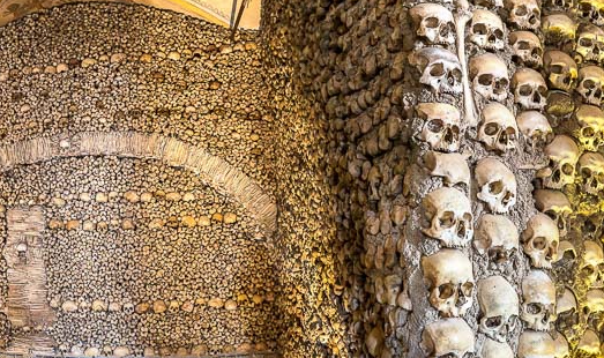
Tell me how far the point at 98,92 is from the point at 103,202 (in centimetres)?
105

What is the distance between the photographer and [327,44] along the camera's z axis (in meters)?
2.67

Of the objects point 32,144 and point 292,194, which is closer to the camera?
point 292,194

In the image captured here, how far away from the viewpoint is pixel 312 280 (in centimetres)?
309

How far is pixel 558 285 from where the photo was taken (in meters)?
2.06

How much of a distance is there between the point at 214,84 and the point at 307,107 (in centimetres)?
195

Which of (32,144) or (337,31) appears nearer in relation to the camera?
(337,31)

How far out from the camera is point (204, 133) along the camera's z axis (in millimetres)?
4664

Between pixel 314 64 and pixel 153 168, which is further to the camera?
pixel 153 168

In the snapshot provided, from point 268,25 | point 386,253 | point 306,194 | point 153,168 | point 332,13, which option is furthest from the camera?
point 153,168

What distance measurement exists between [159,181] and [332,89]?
2.66 metres

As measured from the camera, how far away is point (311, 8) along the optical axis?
2.89m

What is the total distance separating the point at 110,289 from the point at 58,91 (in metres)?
1.96

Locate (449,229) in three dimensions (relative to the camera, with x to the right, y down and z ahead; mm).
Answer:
(534, 183, 1827)

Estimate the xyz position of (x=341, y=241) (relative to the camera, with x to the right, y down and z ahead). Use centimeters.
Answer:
(19, 31, 243)

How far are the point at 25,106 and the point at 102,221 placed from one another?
4.54ft

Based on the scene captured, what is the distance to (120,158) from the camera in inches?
186

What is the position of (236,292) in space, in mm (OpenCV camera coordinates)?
(-612, 1053, 4613)

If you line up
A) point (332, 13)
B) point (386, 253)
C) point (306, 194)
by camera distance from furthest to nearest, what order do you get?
point (306, 194), point (332, 13), point (386, 253)

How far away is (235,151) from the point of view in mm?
4635

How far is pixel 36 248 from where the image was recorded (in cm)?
474

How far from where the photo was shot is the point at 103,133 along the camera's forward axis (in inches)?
185

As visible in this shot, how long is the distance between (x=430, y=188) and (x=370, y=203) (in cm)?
33
